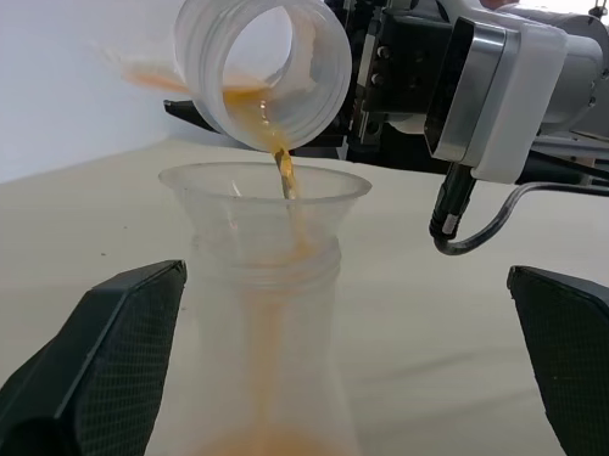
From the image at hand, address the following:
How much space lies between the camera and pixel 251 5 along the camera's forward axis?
0.503 feet

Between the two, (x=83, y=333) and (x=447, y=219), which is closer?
(x=83, y=333)

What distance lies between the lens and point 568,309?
0.256ft

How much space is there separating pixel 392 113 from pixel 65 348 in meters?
0.132

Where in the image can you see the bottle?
[267,358]

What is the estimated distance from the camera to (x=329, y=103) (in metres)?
0.169

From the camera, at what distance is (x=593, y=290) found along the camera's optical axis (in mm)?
77

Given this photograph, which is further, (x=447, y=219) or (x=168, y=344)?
(x=447, y=219)

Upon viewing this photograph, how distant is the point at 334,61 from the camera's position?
6.50 inches

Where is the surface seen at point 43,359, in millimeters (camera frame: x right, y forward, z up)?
(-34, 62, -17)

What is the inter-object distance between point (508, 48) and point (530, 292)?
8.4cm

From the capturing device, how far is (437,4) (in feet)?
0.546

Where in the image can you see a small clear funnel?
(262,192)

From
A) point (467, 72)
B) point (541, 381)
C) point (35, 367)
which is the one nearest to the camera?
point (35, 367)

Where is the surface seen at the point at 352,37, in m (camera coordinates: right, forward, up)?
(0.017, 0.174, 0.068)

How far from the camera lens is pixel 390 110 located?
0.536 ft

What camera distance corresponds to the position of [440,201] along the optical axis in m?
0.189

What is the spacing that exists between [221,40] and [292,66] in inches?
1.33

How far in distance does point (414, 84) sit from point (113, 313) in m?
0.125
